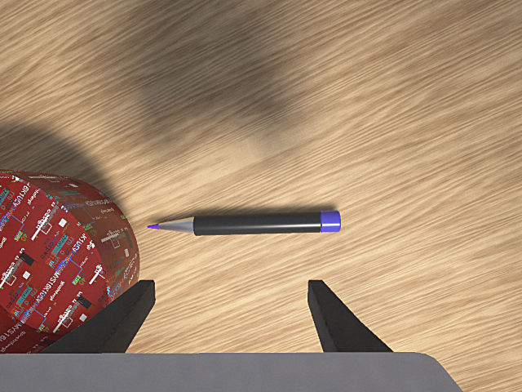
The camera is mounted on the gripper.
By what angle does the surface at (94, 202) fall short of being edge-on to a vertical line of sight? 10°
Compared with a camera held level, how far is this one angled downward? 79°
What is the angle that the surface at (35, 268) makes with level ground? 0°
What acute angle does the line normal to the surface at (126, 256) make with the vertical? 80°
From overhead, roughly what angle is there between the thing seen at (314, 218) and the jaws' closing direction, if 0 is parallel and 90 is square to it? 3°
